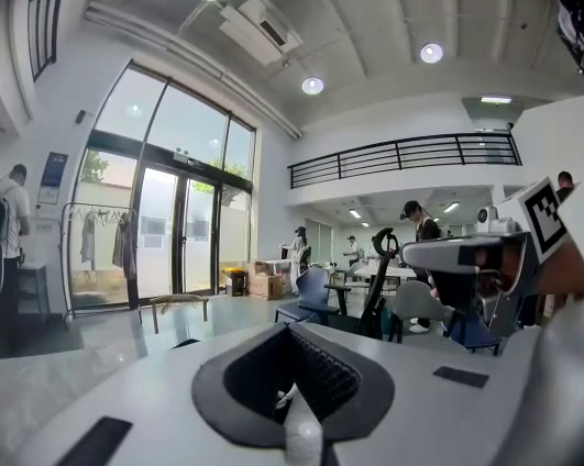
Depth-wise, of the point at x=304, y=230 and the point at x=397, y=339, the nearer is the point at x=397, y=339.
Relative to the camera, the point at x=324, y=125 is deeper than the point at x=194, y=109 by 1.76 metres.
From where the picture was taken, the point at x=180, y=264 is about 2.57 metres away.
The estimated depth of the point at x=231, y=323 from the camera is 1.99 metres.
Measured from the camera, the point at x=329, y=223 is 6.64 metres away.
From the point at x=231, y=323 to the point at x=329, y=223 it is 5.45 metres.
